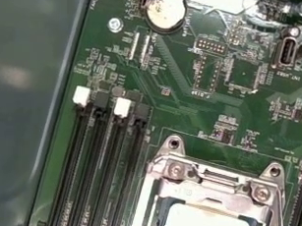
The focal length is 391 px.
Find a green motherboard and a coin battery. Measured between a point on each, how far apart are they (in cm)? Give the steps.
Green motherboard: pixel (265, 67), depth: about 20.7 cm
Coin battery: pixel (164, 10), depth: about 20.0 cm
Gap across the image: about 6.1 cm
Depth gap = 20.7 - 20.0 = 0.7 cm
Straight-line distance = sqrt(gap across the image^2 + depth gap^2) = sqrt(6.1^2 + 0.7^2) = 6.1 cm
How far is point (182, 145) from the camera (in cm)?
20.6
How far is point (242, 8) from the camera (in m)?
0.206
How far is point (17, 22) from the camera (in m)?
0.136
